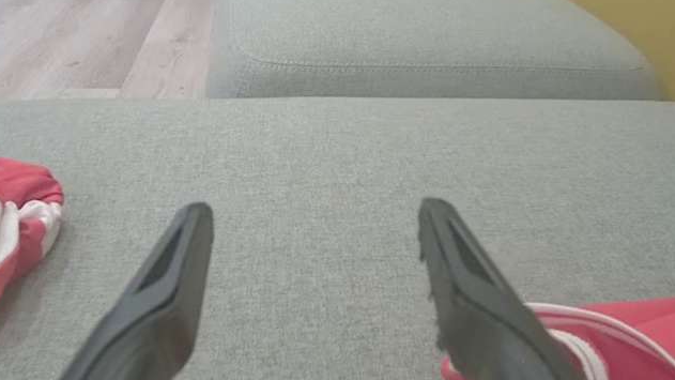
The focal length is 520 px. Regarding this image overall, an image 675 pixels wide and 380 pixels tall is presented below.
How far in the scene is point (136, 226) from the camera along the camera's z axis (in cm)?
27.2

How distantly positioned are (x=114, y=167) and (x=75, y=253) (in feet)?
0.262

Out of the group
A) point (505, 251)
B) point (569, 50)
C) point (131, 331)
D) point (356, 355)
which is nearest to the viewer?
point (131, 331)

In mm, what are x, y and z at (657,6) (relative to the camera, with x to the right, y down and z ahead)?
(439, -252, 718)

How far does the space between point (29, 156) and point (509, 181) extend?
0.999 ft

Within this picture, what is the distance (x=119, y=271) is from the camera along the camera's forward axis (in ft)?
0.806

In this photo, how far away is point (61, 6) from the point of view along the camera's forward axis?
5.419 feet

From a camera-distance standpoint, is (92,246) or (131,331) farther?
(92,246)

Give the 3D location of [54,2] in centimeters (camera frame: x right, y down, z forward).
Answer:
(-95.4, -63.2, 168.2)

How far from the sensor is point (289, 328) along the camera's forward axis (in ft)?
0.739

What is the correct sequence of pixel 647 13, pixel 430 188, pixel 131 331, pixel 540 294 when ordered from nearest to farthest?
1. pixel 131 331
2. pixel 540 294
3. pixel 430 188
4. pixel 647 13

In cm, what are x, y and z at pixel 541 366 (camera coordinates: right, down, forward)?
(2.7, 2.3, 7.0)

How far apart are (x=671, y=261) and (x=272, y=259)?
0.203m

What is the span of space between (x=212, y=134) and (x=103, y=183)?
85 millimetres

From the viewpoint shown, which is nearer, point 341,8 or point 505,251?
point 505,251

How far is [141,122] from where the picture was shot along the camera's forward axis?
14.89 inches

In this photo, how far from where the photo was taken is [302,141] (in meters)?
0.357

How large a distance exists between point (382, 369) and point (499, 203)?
0.441 feet

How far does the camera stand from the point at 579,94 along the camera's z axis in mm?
641

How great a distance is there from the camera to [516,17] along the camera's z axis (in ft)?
2.227

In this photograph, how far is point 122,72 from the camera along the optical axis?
1282mm

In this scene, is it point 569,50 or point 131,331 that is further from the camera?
point 569,50

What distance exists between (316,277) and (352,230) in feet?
0.128
